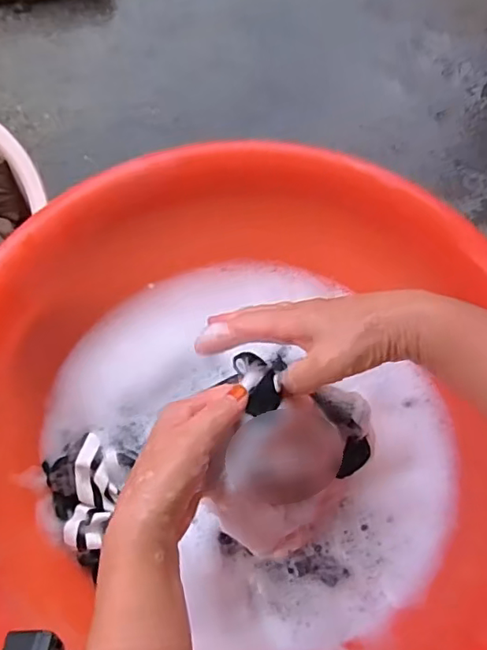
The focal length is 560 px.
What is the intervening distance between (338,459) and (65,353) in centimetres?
28.7

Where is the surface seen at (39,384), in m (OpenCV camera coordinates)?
(-0.200, 0.068, 0.549)

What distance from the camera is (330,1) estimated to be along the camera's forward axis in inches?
33.58

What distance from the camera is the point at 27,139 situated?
0.769 meters

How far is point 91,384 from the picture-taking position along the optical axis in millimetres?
558

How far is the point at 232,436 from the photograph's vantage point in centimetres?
38.1

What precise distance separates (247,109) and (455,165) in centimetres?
27.0

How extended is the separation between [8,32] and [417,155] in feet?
1.801

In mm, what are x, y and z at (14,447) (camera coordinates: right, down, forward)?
(-214, 121, 507)

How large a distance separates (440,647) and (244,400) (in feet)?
0.895

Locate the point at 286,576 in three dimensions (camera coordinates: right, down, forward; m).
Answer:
(0.043, 0.258, 0.516)

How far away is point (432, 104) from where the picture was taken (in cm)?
77.8

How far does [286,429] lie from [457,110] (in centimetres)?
55.4

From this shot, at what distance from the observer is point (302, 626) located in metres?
0.495

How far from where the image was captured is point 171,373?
576 mm

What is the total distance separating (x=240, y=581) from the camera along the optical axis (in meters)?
0.508

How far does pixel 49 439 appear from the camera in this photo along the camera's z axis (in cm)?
54.9
